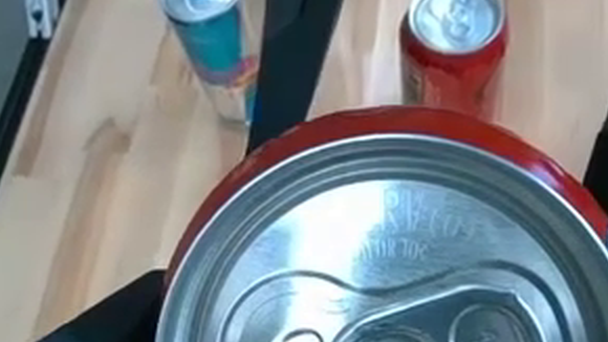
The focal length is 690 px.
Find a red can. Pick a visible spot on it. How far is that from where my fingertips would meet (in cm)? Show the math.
Where the fingertips would meet: pixel (409, 309), depth ≈ 10.9 cm
Red can: pixel (456, 28), depth ≈ 39.4 cm
Forward = object depth - fingertip depth = 39.4 - 10.9 = 28.5 cm
Right of the fingertips ≈ 5.5 cm
Down from the fingertips ≈ -11.3 cm
Straight-line distance = √(forward² + right² + down²) = √(28.5² + 5.5² + (-11.3)²) = 31.1 cm
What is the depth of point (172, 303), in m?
0.077
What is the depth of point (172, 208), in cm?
49.9
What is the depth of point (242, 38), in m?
0.431
